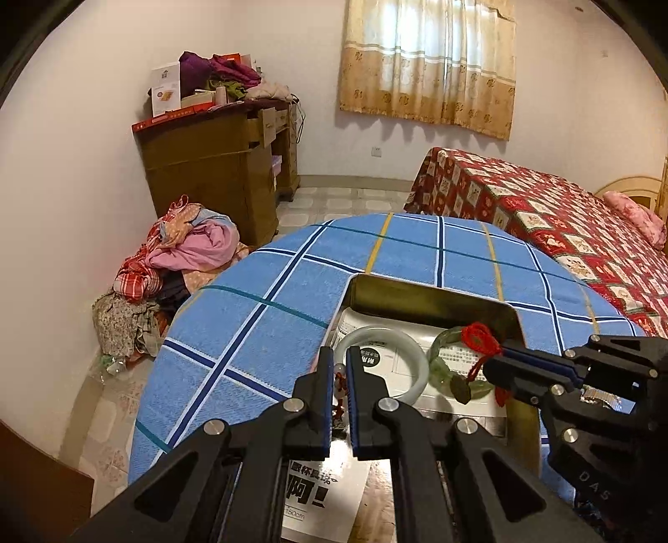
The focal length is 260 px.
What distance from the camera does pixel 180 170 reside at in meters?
0.92

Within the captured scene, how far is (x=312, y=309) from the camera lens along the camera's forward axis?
0.754 feet

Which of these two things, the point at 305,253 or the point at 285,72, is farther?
the point at 285,72

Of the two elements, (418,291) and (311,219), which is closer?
(418,291)

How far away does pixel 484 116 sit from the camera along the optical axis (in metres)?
1.52

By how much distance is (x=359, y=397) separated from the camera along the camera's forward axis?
0.08 m

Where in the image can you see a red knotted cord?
[480, 334]

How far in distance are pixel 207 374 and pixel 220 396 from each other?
2.3 centimetres

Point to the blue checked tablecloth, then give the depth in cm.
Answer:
(259,317), 21.7 cm

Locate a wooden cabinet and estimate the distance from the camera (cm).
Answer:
(217, 167), 93.3 cm

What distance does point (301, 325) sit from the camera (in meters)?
0.21

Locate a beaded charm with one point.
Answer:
(339, 378)

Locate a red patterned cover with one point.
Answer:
(563, 234)

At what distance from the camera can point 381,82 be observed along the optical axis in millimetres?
1478

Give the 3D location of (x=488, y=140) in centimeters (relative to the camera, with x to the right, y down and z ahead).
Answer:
(135.0, -131.6, 172.1)

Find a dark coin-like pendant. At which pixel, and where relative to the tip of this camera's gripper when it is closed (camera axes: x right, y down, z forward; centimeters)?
(461, 388), offset (9.0, 3.8, 2.9)

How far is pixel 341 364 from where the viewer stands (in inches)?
6.47

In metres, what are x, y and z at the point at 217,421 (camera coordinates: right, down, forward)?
(-0.037, 0.042, 0.066)

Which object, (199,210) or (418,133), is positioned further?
(418,133)

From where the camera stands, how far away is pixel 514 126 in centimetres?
154.4

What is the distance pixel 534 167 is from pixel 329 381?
2.85 meters

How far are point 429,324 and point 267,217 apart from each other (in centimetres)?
123.3

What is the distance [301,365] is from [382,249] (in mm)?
179
